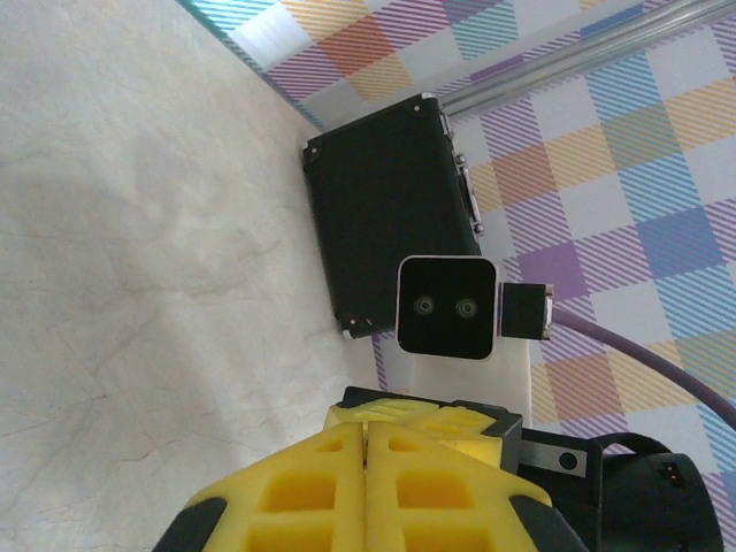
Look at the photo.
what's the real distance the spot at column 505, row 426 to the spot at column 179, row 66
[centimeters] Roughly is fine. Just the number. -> 49
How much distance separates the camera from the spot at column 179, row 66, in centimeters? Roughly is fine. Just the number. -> 47
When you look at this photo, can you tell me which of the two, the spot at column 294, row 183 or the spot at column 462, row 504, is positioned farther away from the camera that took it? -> spot at column 294, row 183
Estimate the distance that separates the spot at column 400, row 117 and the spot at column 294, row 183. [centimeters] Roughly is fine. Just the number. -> 17
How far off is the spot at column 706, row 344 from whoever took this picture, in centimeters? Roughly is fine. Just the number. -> 61
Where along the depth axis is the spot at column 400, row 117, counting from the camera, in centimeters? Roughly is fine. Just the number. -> 61
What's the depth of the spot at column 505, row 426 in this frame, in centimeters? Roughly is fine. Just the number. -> 13
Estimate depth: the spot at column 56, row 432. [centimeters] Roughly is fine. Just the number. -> 27
